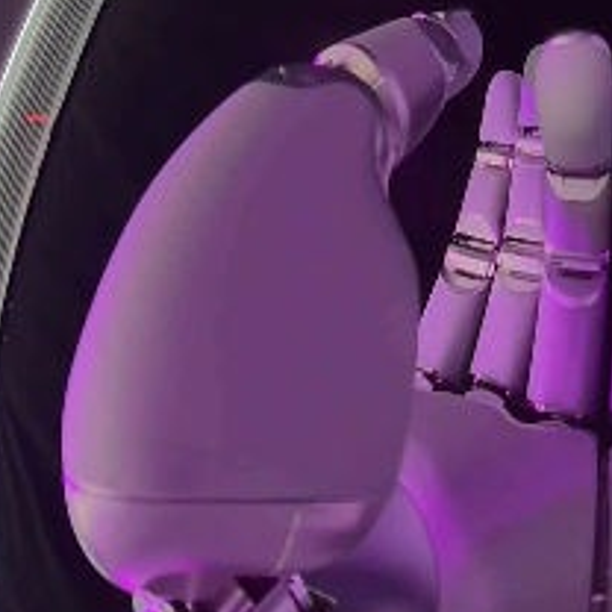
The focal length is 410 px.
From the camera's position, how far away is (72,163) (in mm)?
1193

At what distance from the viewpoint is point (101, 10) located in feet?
4.05

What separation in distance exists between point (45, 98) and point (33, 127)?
0.309 ft

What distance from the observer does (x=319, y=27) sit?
0.80 m

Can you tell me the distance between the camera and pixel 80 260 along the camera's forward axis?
3.681ft

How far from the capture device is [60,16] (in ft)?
3.92

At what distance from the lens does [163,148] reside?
98.1 cm

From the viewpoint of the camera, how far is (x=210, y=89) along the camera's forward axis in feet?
3.07

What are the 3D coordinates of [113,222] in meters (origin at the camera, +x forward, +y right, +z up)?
(1.064, -0.540, 0.158)

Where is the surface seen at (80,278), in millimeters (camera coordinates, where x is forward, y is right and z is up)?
(1118, -663, 30)

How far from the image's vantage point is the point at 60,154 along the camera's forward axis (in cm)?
123.6

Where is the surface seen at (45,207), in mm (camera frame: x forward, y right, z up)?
(1246, -908, 209)

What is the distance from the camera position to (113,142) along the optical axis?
3.604 feet
